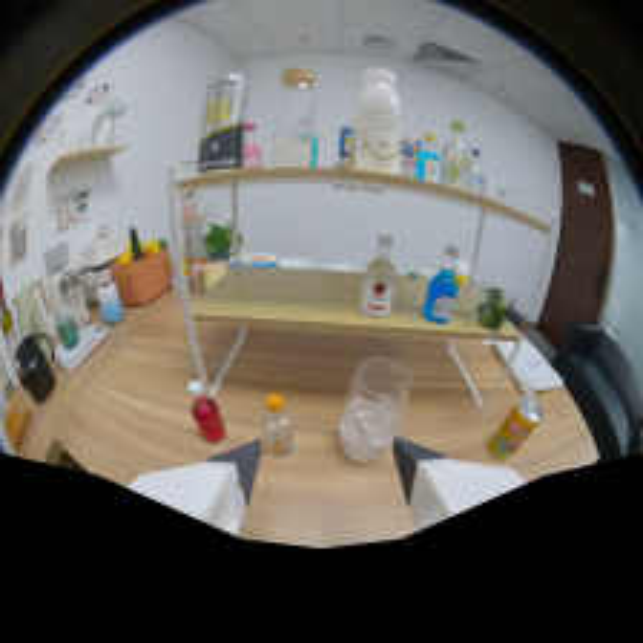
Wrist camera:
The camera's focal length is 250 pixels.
Comparing the spot at pixel (x=216, y=512) with the spot at pixel (x=311, y=460), the object at greater depth is the spot at pixel (x=311, y=460).
The distance from the camera to the spot at pixel (x=328, y=354) is 0.500 m.
Taking depth into account, the spot at pixel (x=388, y=331) and the spot at pixel (x=526, y=291) are 2.850 m apart.
The spot at pixel (x=388, y=331) appears at a camera distance of 0.291 m.
